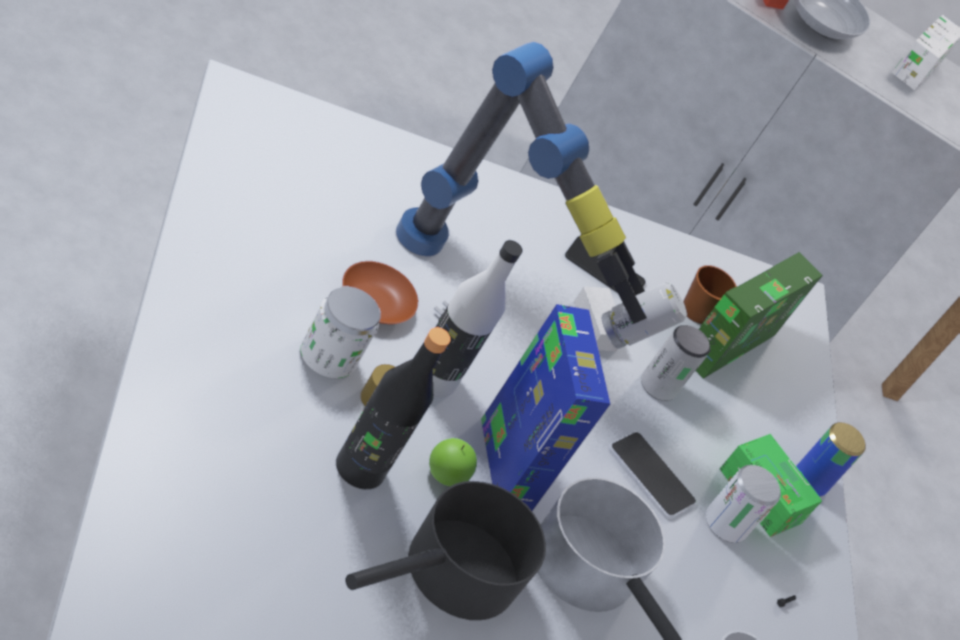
The distance between the lens and the box seen at [546, 406] is 2.54 meters.
Pixel [563, 82] has a depth from the camera of 4.89 meters.
The camera's distance to the jar seen at [657, 313] comes out to 2.69 meters.
Relative to the camera, pixel [601, 519] sits at a depth of 2.70 meters.
